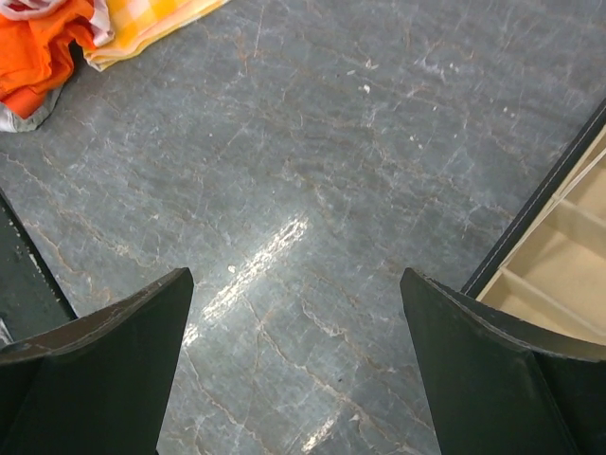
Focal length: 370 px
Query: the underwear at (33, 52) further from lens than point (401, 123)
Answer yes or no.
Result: yes
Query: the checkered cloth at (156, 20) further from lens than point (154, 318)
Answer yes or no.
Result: yes
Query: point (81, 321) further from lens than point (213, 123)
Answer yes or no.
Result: no
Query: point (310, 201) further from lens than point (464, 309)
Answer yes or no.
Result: yes
